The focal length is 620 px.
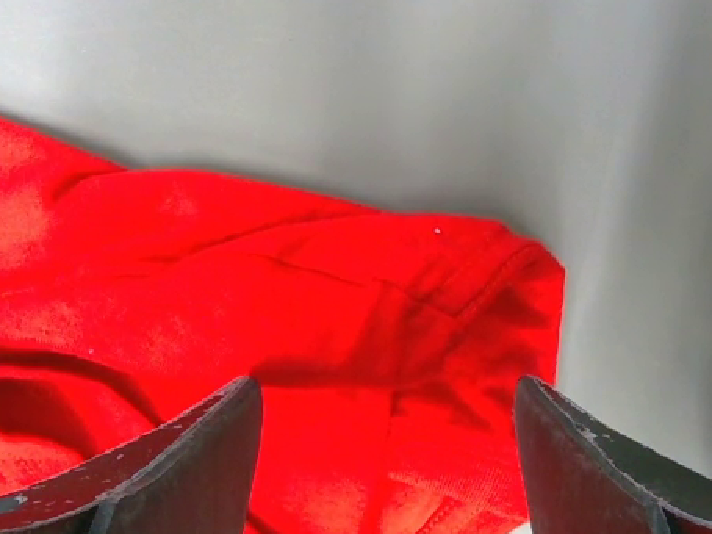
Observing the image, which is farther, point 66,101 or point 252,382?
point 66,101

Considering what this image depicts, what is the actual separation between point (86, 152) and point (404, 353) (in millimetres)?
103

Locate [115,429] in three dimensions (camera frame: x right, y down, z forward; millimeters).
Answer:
(-70, 47, 180)

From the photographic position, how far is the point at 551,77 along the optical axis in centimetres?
16.6

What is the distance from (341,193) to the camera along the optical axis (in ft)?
0.574

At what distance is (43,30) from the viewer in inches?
6.77

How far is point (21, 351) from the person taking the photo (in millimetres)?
172

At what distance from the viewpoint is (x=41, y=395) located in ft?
0.576

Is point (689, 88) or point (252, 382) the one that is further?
point (689, 88)

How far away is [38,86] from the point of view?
17.5cm

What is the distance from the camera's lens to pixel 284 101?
0.171m

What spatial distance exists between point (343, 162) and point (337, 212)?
0.015m

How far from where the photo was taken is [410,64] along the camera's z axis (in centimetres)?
16.8

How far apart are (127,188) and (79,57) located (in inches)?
1.47

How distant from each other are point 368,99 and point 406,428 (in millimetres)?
94

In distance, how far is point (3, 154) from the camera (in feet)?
0.568

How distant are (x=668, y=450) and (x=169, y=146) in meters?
0.175

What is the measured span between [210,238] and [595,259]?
10.9 centimetres

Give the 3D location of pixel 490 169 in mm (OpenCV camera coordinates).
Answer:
(38, -27, 171)

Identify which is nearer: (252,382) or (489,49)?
(252,382)

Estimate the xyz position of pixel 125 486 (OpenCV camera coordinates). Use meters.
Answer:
(-0.031, 0.029, 0.082)
